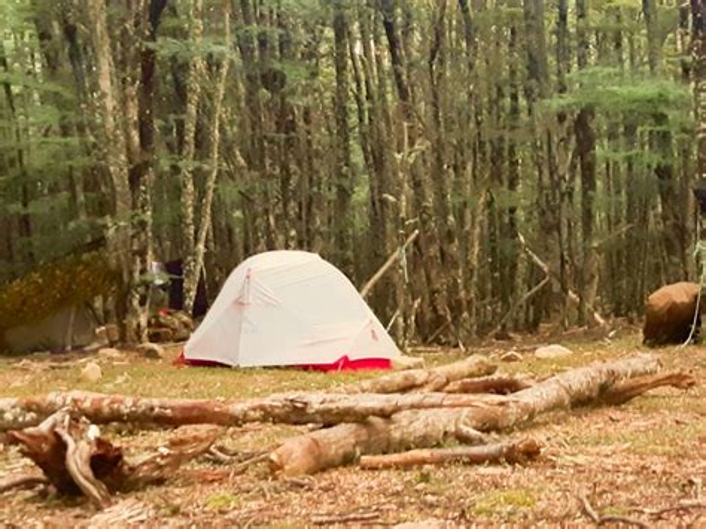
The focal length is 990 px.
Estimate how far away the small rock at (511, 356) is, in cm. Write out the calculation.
Opposite edges: (500, 357), (523, 357)
Physical size ~ 33.9 cm
Size in the image = 523 - 500 = 23 px
Distance = focal length * physical size / size in the image = 990 * 33.9 / 23 = 1459.2 cm
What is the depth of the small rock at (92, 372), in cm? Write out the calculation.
Opposite edges: (80, 371), (102, 371)
Physical size ~ 29.5 cm
Size in the image = 102 - 80 = 22 px
Distance = focal length * physical size / size in the image = 990 * 29.5 / 22 = 1327.5 cm
